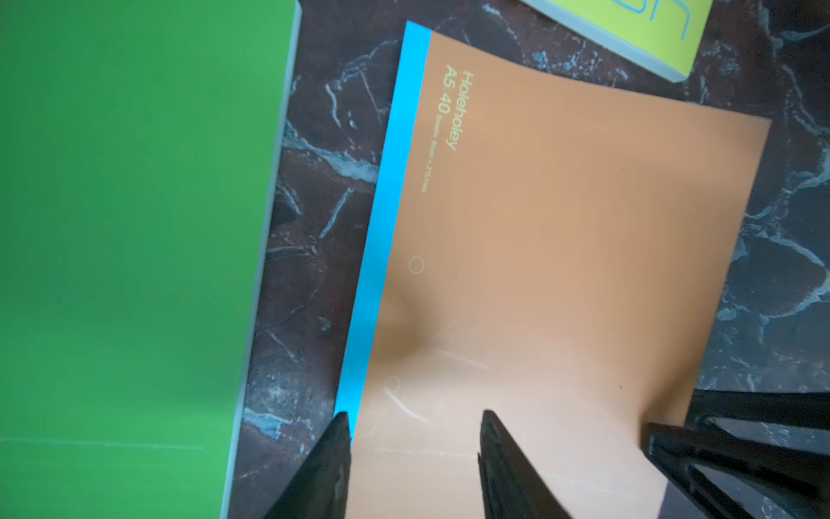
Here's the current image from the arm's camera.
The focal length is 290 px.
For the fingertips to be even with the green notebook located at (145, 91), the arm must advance 4.9 centimetres.
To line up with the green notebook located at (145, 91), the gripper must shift left.
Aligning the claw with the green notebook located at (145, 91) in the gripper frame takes 9.1 centimetres to the left and 9.1 centimetres up.
